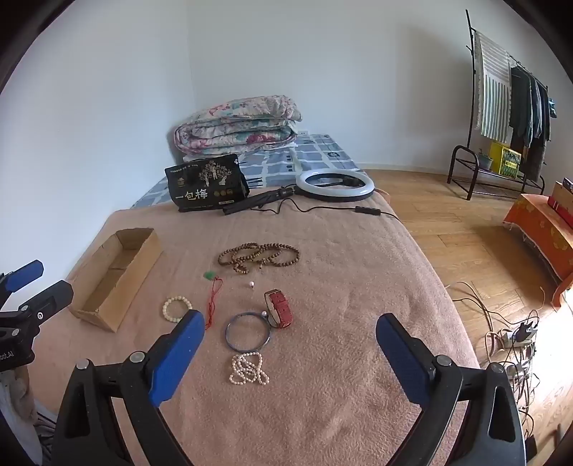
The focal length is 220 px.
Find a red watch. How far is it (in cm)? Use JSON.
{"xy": [279, 316], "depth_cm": 28.3}
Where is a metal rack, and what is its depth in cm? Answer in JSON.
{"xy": [468, 164], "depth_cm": 125.4}
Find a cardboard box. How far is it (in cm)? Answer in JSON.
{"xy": [106, 284], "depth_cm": 38.9}
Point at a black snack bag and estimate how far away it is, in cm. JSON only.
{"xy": [203, 183], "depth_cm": 57.4}
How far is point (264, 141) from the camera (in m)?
1.145
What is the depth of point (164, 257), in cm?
45.8
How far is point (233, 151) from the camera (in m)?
1.167
